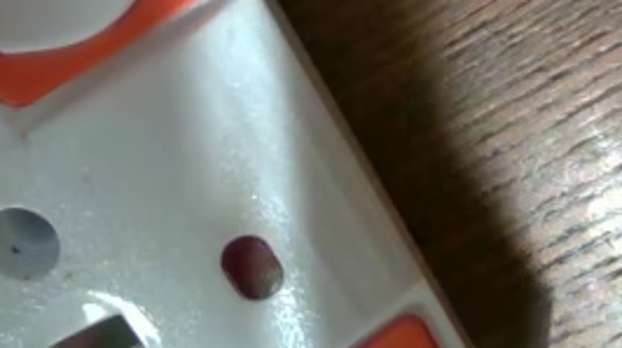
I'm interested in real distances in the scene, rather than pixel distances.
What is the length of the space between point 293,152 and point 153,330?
0.021m

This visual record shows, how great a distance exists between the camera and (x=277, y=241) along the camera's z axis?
0.232 ft

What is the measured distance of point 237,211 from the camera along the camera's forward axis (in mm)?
69

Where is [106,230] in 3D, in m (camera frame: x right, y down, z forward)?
(-0.018, 0.005, 0.067)

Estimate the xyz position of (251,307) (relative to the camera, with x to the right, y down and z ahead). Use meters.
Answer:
(-0.006, 0.012, 0.072)

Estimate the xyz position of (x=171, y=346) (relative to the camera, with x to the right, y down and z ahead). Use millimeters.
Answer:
(-13, 16, 73)

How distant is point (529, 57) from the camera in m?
0.091

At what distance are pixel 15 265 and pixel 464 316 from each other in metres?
0.060

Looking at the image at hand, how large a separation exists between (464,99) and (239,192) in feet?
0.117

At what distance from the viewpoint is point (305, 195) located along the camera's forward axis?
2.77 inches

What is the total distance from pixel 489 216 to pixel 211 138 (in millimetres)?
45

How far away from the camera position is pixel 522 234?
0.100m

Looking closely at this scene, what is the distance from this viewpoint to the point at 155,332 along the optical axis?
0.236 feet

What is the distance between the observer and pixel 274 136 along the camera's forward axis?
0.068 metres

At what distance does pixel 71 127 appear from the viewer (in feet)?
0.206

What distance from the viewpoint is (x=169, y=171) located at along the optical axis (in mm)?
66
